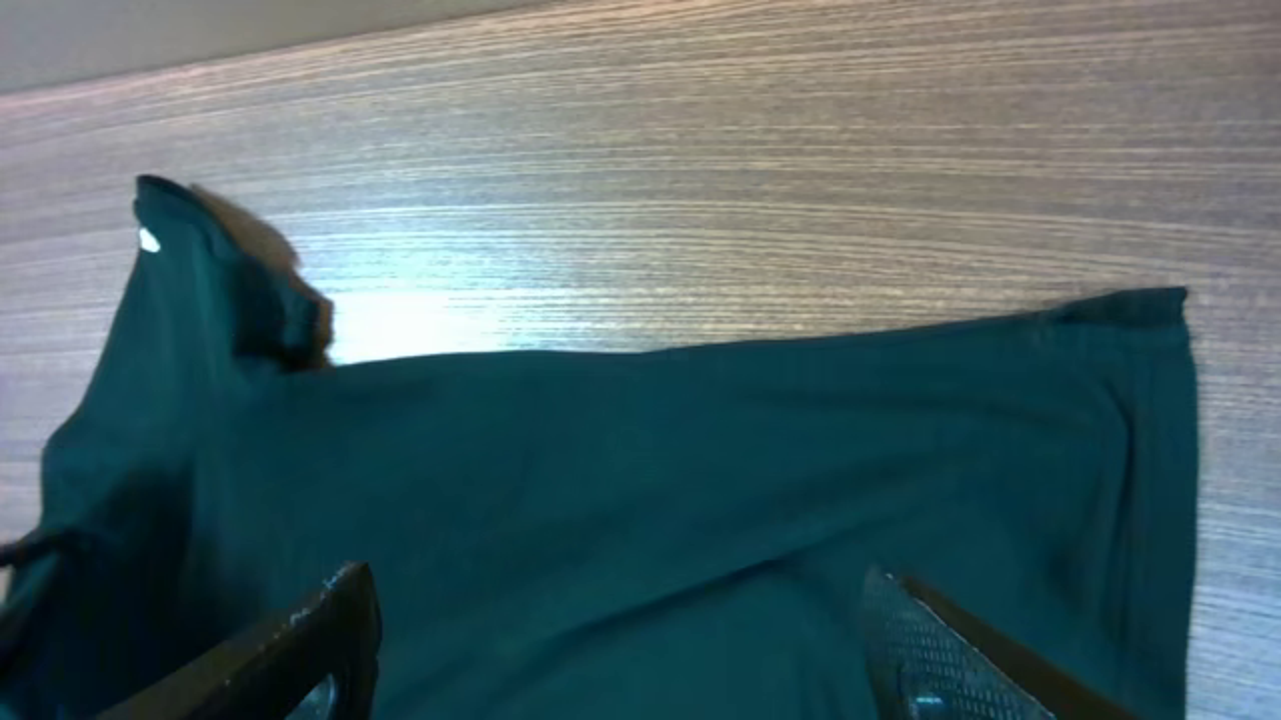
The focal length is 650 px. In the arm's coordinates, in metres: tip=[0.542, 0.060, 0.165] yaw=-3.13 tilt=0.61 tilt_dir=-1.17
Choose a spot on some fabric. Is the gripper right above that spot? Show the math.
Fabric: at (621, 517)
Going straight down, the gripper lands at: (747, 499)
Gap right in the picture ~ -0.053 m
Gap up in the picture ~ -0.009 m
Picture right, in the arm's axes = (cos(yaw), sin(yaw)) = (cos(-3.13), sin(-3.13)) = (-1.000, -0.012)
Picture up, in the arm's axes = (-sin(yaw), cos(yaw)) = (0.012, -1.000)
Move = gap right * picture right + gap up * picture up = -0.053 * (-1.000, -0.012) + (-0.009) * (0.012, -1.000) = (0.053, 0.010) m
New position = tip + move = (0.542, 0.060) + (0.053, 0.010) = (0.595, 0.070) m
Distance to move = sqrt(0.053**2 + 0.010**2) = 0.054 m
Lined up (within 0.02 m)? 0.054 >= 0.02, so no
